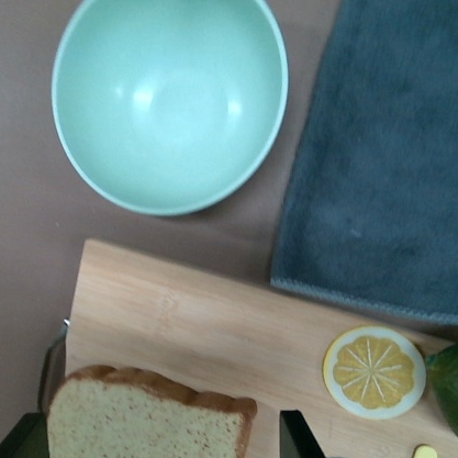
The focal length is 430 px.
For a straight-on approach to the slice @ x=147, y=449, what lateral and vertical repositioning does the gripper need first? left: 1.9 centimeters, down: 8.1 centimeters
